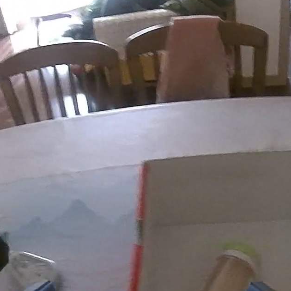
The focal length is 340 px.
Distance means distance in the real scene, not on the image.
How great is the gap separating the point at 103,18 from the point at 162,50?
96.9 centimetres

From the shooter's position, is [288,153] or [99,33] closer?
[288,153]

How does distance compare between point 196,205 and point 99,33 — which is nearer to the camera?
point 196,205

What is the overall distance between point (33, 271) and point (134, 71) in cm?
78.0

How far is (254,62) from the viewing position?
103.6cm

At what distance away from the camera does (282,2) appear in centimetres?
186.4

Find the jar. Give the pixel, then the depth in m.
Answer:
[227, 280], 0.307 m

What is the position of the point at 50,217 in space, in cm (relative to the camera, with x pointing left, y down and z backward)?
(13.5, 9.9, -46.6)

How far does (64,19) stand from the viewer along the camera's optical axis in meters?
3.171

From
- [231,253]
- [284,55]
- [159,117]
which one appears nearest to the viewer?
[231,253]

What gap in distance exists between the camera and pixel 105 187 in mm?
502

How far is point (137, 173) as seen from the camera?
1.695ft

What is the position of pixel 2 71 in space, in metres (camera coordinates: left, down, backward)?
(0.471, -0.261, -1.065)

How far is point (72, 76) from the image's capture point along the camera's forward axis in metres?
2.476

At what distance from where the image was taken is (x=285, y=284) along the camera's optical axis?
1.074ft

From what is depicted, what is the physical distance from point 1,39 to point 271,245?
4.850 metres

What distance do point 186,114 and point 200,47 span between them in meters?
0.468

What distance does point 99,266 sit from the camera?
38.8cm
